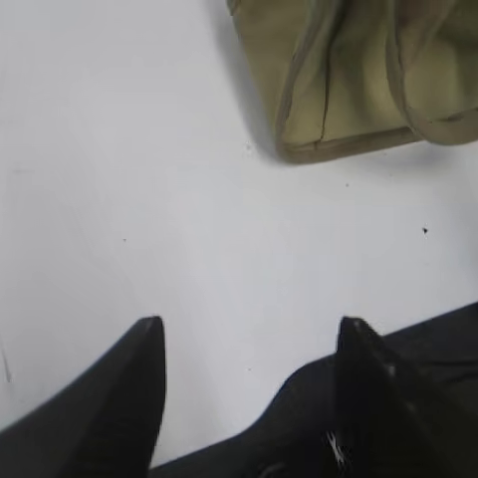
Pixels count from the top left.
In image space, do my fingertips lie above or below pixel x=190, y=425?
above
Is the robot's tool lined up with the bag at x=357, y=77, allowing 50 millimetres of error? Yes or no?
no
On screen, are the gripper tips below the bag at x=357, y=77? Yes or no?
yes
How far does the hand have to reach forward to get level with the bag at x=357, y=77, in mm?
approximately 278 millimetres
